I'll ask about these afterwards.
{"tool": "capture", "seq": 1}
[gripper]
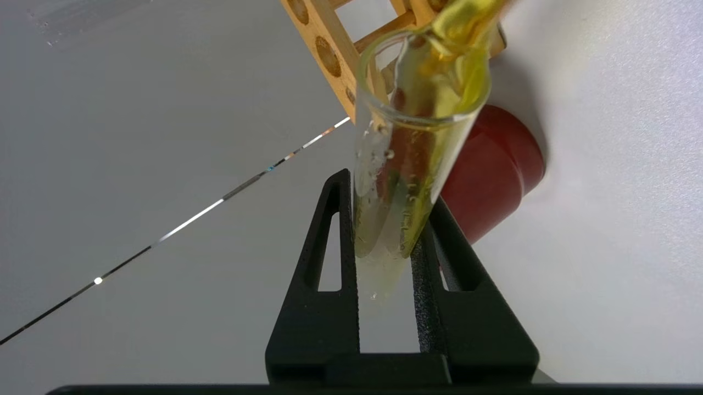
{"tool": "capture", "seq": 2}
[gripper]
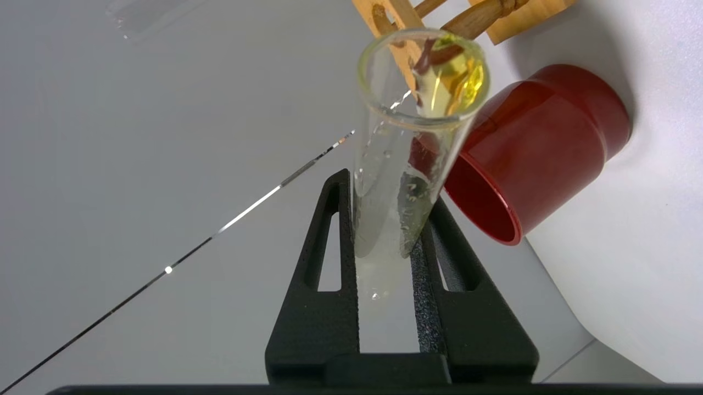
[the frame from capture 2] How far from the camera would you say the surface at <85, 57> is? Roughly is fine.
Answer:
14 inches
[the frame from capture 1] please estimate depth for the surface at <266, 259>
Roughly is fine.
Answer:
16 inches
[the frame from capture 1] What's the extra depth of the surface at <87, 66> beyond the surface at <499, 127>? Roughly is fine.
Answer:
5 inches
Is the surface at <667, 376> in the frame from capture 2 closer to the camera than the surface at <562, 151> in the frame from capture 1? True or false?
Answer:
false
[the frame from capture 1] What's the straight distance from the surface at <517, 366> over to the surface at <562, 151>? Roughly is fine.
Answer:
7 inches
